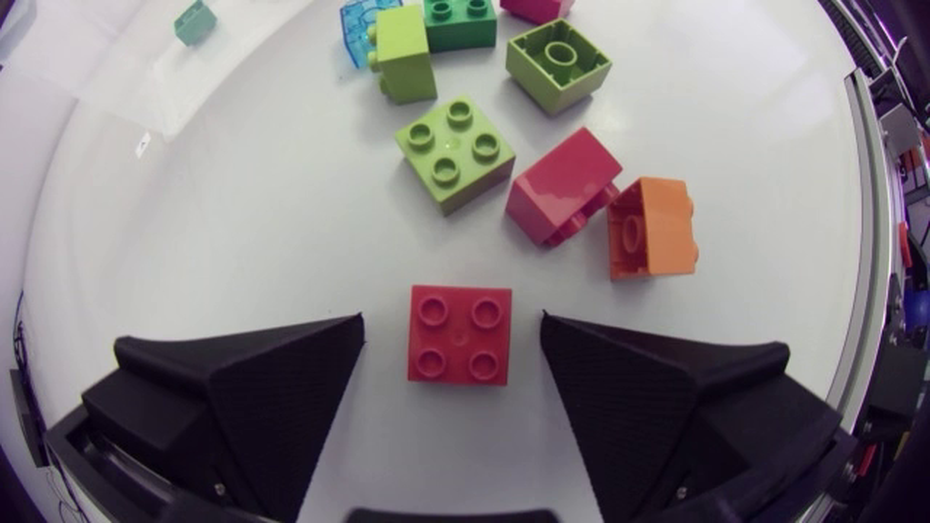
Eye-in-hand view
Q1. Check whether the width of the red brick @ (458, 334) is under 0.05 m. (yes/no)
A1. yes

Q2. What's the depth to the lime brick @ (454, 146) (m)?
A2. 0.111 m

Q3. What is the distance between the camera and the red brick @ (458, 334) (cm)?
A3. 9.9 cm

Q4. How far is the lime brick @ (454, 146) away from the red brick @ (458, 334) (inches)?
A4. 2.5 in

